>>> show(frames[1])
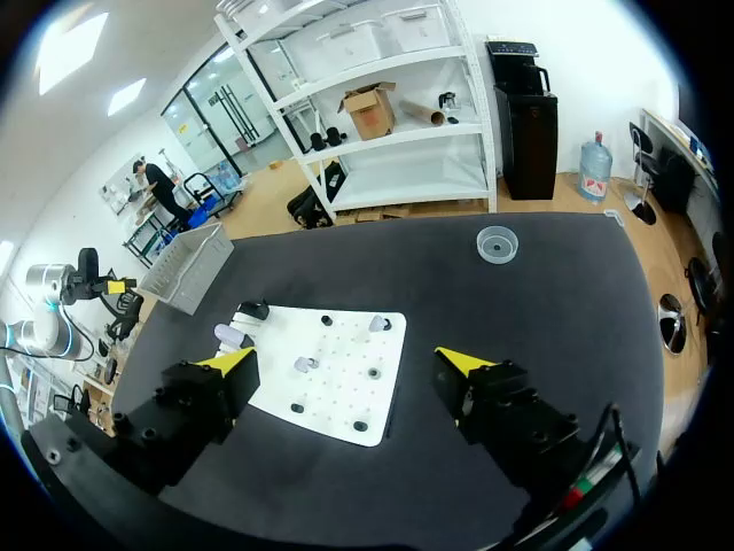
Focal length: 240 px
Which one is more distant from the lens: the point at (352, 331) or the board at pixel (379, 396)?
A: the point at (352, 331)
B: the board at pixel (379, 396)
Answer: A
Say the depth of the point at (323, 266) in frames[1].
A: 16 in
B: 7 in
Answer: A
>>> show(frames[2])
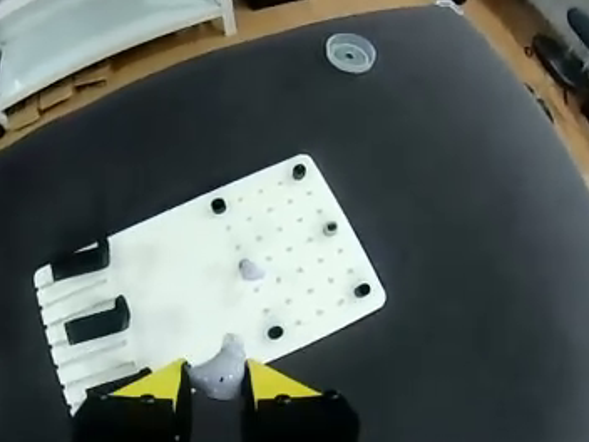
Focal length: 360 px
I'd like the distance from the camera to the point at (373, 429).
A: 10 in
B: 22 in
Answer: A
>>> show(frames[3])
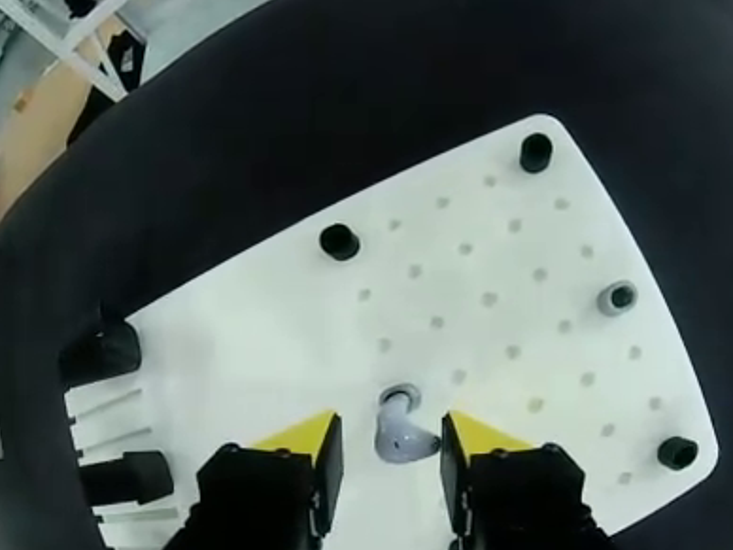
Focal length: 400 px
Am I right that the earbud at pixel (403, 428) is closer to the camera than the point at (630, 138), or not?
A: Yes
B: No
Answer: A
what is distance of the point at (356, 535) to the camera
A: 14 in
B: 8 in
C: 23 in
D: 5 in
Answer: D
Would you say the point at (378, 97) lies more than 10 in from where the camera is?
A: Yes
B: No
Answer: B
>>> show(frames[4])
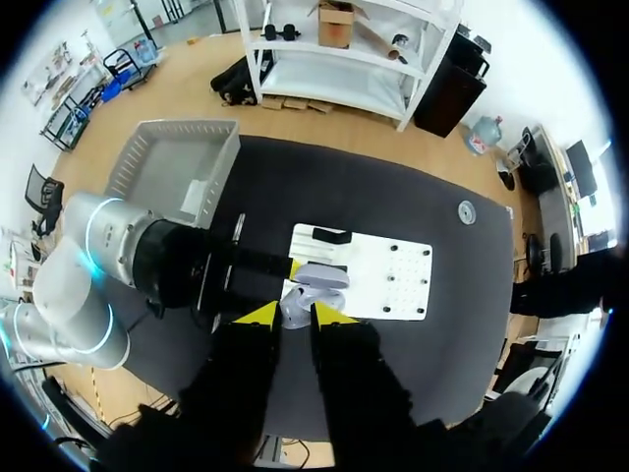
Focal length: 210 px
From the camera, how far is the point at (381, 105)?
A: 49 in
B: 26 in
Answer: A
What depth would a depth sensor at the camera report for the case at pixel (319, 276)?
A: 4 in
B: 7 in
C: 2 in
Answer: B
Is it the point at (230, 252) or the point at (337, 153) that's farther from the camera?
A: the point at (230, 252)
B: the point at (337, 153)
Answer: B
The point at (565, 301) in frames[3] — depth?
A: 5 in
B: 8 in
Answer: A
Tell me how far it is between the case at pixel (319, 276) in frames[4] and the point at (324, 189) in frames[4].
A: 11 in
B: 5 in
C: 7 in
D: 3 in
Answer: A
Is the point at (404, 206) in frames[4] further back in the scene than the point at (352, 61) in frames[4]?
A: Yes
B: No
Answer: B
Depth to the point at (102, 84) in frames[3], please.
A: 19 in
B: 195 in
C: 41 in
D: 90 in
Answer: C
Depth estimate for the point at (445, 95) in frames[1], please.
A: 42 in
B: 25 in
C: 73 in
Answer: A
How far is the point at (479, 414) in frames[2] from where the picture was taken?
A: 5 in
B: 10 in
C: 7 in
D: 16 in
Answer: B
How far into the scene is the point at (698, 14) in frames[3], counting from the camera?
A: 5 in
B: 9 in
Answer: A
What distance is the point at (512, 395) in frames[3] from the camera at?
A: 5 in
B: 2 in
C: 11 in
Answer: A
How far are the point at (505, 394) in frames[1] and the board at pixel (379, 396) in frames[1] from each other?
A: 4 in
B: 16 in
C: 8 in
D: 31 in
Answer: C
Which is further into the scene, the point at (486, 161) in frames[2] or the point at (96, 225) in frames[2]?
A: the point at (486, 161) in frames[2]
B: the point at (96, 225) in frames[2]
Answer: A
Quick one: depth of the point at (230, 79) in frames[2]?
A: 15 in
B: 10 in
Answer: A
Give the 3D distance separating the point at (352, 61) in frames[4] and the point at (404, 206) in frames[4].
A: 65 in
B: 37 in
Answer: A
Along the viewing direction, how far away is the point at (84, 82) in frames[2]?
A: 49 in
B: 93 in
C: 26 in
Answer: A
